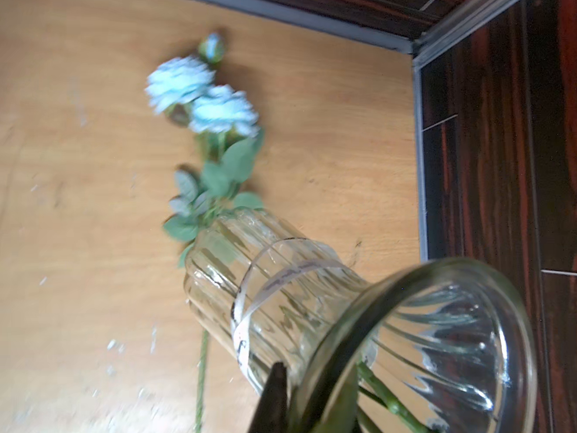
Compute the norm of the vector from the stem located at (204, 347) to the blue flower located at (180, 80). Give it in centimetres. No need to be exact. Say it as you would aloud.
twenty-nine centimetres
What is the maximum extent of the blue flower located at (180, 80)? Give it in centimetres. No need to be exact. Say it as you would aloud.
seven centimetres
